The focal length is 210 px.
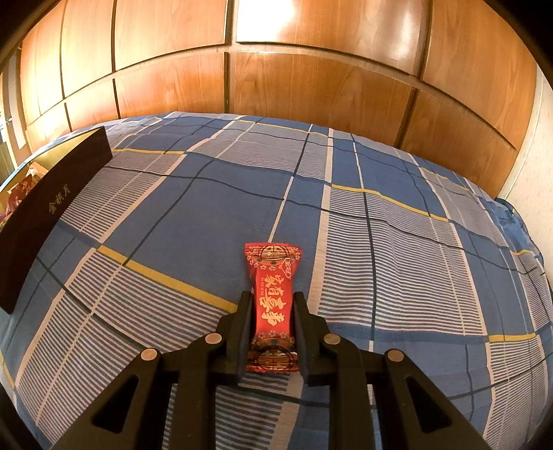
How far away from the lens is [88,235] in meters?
0.14

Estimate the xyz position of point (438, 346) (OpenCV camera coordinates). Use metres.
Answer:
(0.115, 0.073, 0.100)

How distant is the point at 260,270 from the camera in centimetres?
12.2

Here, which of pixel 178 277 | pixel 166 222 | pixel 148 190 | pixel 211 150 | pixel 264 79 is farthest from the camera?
pixel 264 79

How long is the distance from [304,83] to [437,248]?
38.0 cm

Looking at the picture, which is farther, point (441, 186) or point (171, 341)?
point (441, 186)

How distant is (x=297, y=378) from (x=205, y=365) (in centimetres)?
5.2

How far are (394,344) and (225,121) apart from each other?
39.9 cm

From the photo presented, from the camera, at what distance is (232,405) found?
7.8cm

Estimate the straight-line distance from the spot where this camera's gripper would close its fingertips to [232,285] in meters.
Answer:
0.03

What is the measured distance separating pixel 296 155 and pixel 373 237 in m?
0.15

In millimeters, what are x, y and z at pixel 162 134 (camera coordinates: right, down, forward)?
(-186, -181, 291)

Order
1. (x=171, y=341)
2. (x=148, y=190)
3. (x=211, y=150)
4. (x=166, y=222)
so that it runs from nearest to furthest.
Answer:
(x=171, y=341) → (x=166, y=222) → (x=148, y=190) → (x=211, y=150)

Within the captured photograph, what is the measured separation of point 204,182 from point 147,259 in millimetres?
102

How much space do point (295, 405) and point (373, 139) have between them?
1.557ft

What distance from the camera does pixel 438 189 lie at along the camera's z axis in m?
0.26

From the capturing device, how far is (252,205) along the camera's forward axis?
18.4 centimetres

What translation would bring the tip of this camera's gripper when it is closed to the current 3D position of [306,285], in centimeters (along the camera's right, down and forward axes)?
(2.1, -0.8, 0.3)

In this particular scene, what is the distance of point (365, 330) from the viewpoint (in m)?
0.11

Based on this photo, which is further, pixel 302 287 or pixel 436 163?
pixel 436 163

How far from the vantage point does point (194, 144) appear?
0.26m

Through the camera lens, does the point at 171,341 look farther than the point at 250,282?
No

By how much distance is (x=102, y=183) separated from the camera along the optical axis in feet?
0.63

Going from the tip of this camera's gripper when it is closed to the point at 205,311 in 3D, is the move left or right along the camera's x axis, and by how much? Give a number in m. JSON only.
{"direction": "left", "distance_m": 0.040}

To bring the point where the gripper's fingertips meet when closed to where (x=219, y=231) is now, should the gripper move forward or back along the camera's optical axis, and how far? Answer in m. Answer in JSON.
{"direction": "forward", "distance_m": 0.030}

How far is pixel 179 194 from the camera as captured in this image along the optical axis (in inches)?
7.34

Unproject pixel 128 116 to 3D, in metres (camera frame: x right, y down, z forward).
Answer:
(-0.425, -0.370, 0.441)
